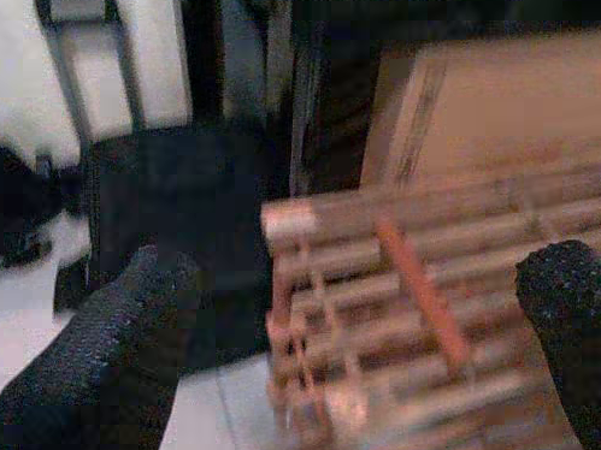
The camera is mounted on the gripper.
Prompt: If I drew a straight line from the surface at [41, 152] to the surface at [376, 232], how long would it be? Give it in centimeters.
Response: about 90.0 centimeters

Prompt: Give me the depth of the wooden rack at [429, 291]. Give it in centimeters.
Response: about 39.2 centimeters

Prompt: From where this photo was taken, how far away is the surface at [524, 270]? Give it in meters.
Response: about 0.098 meters

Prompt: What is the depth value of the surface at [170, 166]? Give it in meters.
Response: about 0.870 meters

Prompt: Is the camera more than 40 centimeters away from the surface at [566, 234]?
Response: yes

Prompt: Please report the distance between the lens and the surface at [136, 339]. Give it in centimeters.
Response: about 7.2 centimeters

